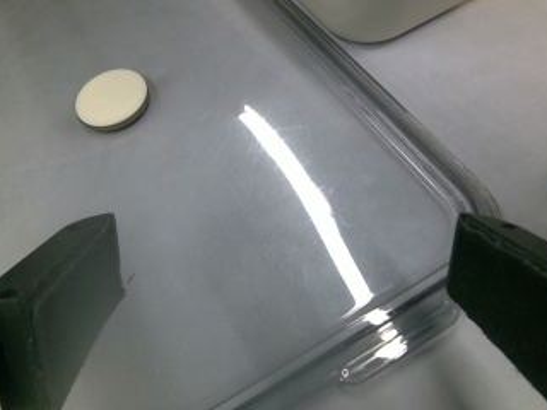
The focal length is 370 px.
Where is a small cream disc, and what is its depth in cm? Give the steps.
Location: (111, 101)
Edges: (78, 117), (146, 83)
Apparent span = sqrt((146 - 78)**2 + (117 - 83)**2) = 76 px
True span ~ 3.5 cm
Depth = focal length * true span / apparent span = 370 * 3.5 / 76 = 17.0 cm
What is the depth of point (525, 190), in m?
0.13
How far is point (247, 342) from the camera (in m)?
0.12
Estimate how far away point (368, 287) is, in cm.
12.2
